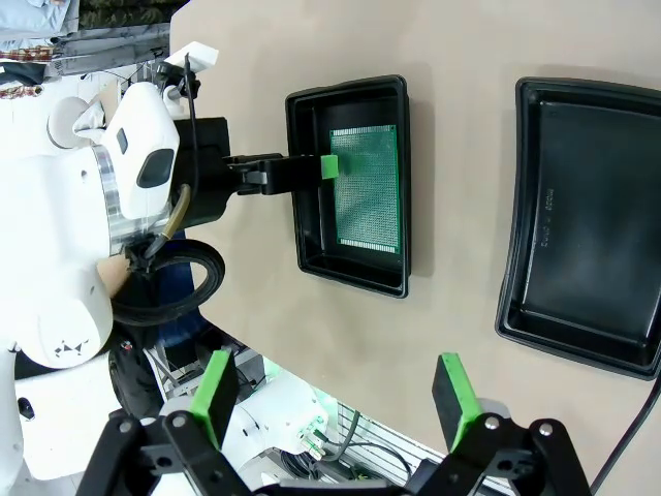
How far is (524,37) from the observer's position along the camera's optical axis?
0.211m

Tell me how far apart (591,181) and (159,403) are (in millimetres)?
1898

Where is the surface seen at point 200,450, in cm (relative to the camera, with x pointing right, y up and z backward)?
(-3.2, -4.7, -7.8)

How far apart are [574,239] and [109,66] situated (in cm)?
256.2

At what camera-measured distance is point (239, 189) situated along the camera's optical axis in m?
0.298

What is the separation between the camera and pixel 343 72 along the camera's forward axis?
0.332m

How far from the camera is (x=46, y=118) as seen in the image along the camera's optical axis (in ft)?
6.699

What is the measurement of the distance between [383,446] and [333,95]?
0.632m

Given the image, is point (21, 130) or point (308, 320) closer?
point (308, 320)

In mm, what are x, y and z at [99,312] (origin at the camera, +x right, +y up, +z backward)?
(-168, -39, -231)

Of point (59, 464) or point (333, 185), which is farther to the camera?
point (59, 464)

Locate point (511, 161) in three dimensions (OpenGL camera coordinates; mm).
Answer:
(139, 74, -252)

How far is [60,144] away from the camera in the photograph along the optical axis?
132.3 centimetres

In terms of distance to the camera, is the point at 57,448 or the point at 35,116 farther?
the point at 57,448

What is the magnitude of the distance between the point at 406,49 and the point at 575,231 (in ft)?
0.670

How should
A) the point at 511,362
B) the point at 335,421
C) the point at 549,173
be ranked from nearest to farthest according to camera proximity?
the point at 549,173, the point at 511,362, the point at 335,421

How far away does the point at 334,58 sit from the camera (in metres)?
0.333

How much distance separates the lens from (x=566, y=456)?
0.071 meters

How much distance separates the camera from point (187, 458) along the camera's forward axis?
0.248 ft

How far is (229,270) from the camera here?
58.6 cm

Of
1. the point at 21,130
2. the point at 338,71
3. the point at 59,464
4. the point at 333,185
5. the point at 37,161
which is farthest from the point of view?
the point at 59,464

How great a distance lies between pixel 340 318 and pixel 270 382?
425 millimetres

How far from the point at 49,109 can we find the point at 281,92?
2809 millimetres
